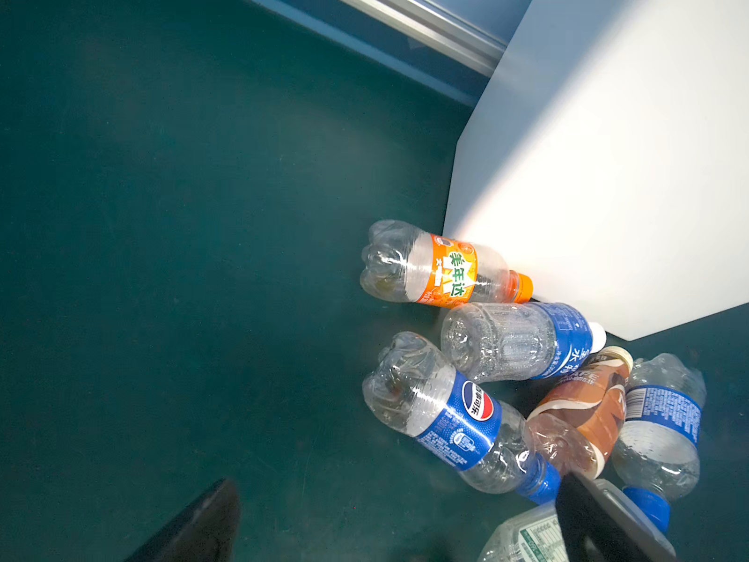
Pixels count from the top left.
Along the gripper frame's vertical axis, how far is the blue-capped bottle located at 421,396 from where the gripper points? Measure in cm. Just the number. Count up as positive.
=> -5
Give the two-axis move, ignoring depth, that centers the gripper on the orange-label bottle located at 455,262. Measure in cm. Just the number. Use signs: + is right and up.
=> (5, 0)
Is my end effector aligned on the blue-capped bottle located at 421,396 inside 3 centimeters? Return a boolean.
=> false
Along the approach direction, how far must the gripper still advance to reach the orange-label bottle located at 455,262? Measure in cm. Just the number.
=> 17
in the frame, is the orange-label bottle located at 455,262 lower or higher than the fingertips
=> higher
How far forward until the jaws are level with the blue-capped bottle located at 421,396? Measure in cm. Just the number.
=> 9
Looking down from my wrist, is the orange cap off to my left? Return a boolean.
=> false
